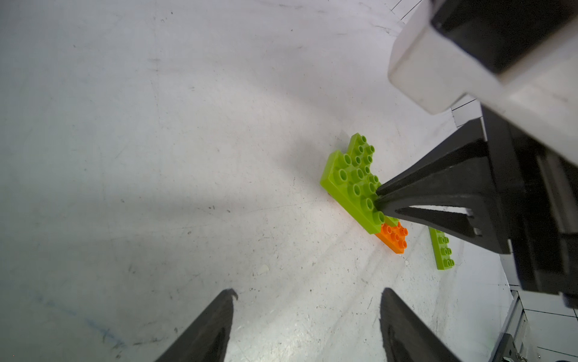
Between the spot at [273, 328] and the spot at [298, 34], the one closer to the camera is the spot at [273, 328].
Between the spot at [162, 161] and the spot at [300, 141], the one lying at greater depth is the spot at [300, 141].
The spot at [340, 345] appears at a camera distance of 0.174 meters.
